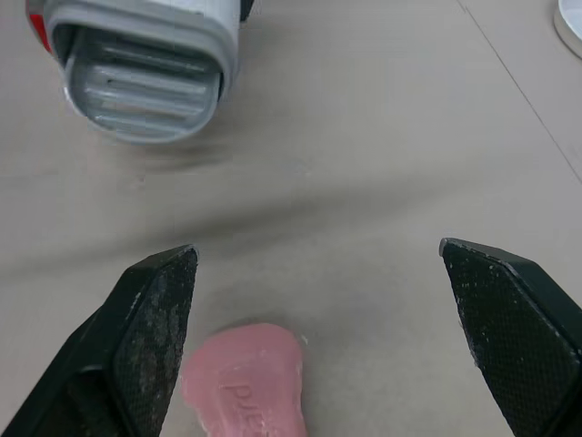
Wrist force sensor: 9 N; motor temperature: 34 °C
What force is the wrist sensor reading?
9 N
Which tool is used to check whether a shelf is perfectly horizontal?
A spirit level
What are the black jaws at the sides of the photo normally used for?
Gripping and picking up objects
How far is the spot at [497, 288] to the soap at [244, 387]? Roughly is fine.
9cm.
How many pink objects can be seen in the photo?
There is one pink object.
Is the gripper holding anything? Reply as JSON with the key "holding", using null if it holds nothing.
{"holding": null}
